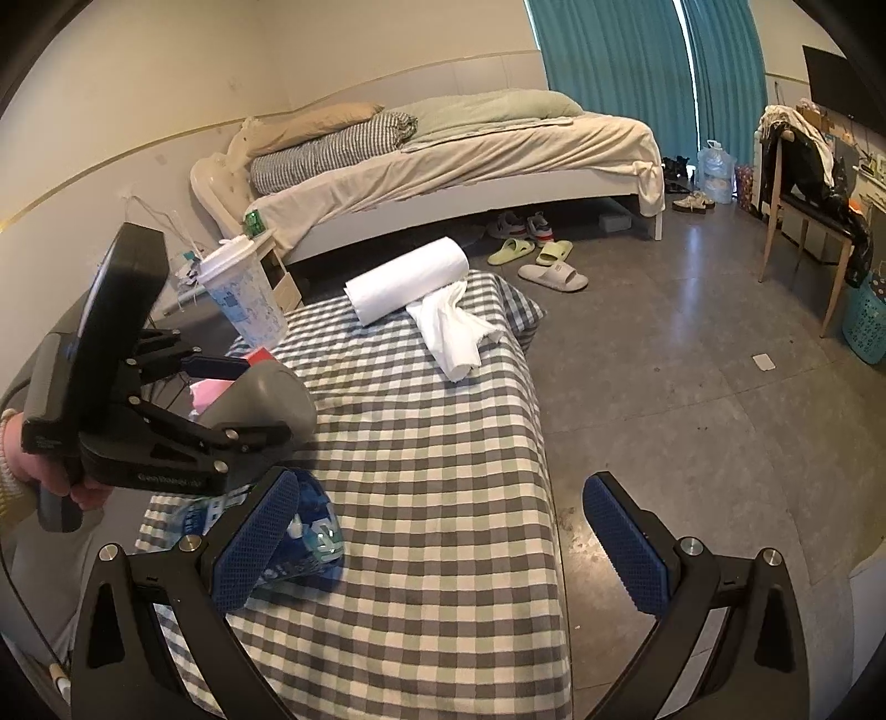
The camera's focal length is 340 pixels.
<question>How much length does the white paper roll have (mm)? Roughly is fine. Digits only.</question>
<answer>134</answer>
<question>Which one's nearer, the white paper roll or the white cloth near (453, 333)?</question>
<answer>white cloth</answer>
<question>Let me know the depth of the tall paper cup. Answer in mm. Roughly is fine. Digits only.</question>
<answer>326</answer>
